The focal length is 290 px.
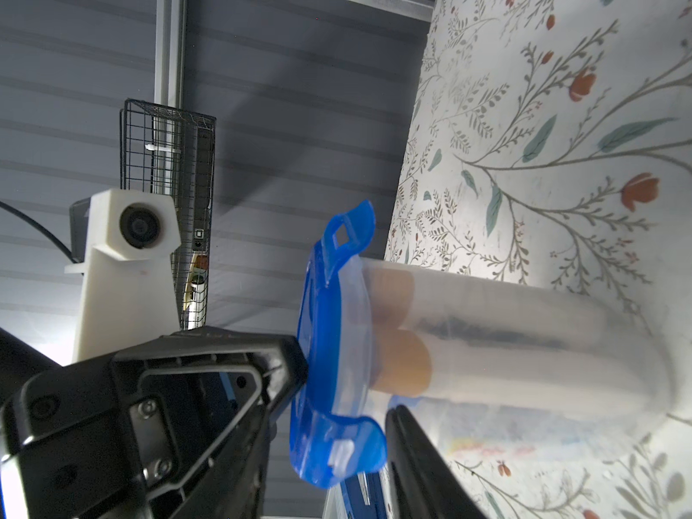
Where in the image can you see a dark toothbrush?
(490, 332)

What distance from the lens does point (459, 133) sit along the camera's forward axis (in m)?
0.301

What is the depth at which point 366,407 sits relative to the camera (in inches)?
3.67

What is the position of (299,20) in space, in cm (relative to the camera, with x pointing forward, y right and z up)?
(44.6, -7.3, 35.0)

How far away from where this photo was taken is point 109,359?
11.2 centimetres

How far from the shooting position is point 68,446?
97 millimetres

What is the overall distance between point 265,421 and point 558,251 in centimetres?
18.2

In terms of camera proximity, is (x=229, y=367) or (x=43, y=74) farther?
(x=43, y=74)

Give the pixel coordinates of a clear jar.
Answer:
(514, 359)

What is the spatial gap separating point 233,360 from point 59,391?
0.062m

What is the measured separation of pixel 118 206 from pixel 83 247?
2.8 cm

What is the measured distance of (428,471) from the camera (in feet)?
0.223

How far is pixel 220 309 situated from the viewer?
21.02 inches

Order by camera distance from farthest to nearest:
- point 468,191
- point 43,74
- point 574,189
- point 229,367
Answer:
1. point 43,74
2. point 468,191
3. point 574,189
4. point 229,367

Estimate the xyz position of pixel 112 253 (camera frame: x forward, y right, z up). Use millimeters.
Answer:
(127, -107, 3)

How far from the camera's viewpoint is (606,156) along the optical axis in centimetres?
15.7

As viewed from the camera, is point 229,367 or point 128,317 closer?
point 229,367

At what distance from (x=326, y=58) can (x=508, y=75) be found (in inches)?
12.76

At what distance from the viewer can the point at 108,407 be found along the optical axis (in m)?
0.106

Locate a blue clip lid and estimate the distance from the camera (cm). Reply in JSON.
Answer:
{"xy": [319, 342], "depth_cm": 9.6}
